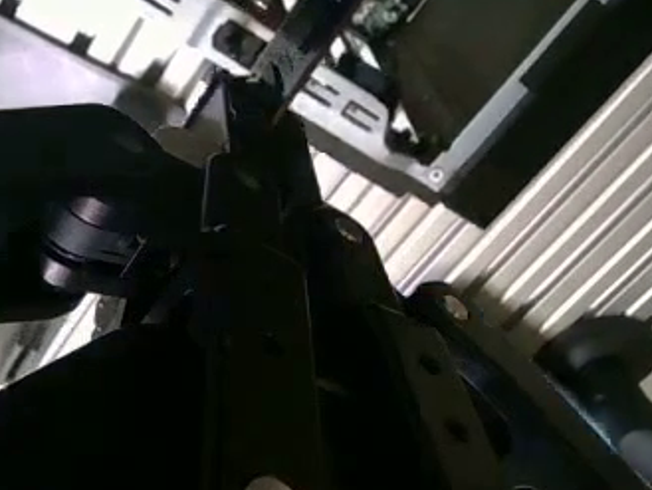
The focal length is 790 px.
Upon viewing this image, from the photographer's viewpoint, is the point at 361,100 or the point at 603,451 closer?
the point at 603,451

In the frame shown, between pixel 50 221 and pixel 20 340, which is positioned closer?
pixel 50 221

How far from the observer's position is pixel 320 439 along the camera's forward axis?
0.076 metres

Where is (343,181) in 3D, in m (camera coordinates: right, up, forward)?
(0.009, 0.036, 0.441)

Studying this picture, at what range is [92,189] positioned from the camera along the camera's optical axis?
0.096 metres

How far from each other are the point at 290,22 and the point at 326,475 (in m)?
0.107

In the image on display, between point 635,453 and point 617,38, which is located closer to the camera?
point 617,38

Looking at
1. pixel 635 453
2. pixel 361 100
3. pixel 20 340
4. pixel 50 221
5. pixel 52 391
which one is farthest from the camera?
pixel 635 453

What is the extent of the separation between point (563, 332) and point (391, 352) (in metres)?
0.466

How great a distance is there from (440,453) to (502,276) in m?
0.428

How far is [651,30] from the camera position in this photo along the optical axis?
9.13 inches

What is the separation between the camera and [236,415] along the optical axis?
72 millimetres

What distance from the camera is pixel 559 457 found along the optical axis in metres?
0.102

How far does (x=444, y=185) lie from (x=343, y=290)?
152 millimetres

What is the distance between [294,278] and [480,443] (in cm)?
2.7

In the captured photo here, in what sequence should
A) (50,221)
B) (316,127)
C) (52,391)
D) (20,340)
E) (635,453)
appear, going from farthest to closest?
(635,453), (20,340), (316,127), (50,221), (52,391)

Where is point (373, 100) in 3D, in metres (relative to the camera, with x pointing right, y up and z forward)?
(0.014, 0.042, 0.228)

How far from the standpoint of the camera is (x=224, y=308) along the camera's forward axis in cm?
8.4

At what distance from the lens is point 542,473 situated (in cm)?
10.3

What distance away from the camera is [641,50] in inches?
9.23

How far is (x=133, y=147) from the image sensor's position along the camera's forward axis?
0.107 m

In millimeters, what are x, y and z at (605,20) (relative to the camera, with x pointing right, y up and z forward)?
(80, 64, 230)

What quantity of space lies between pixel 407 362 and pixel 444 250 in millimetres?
392
